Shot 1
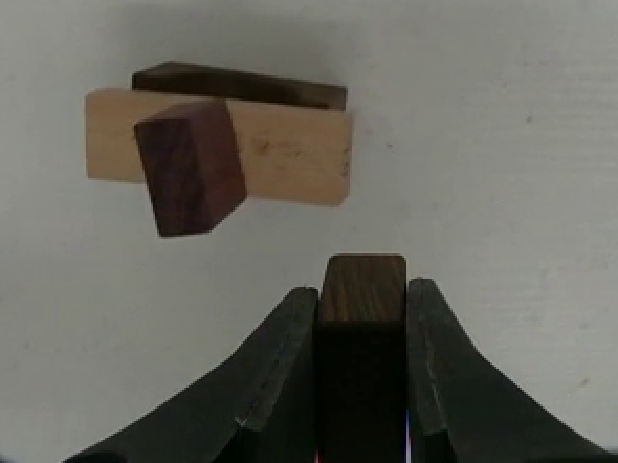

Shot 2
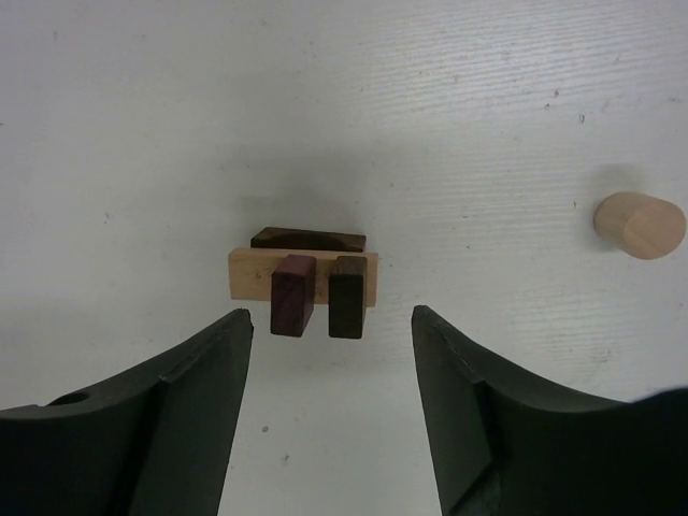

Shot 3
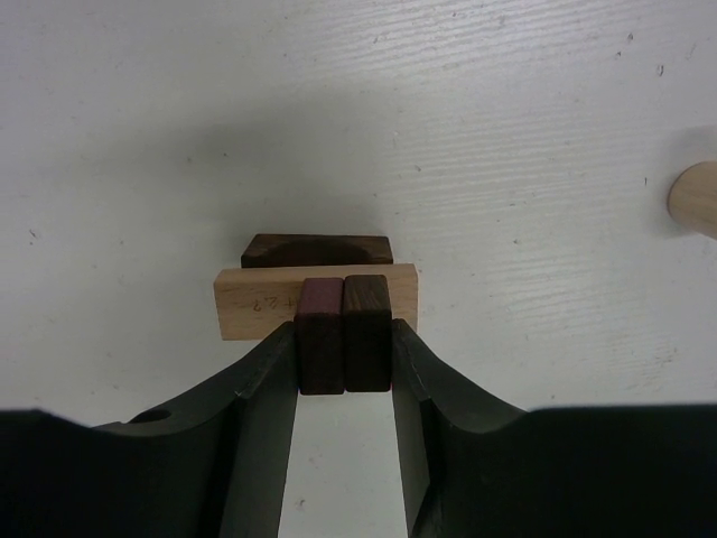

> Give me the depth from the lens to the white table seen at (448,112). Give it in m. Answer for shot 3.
Roughly 0.18 m.
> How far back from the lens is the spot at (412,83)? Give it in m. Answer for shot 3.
0.18 m.
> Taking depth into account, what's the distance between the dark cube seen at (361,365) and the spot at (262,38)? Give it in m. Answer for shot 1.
roughly 0.16 m
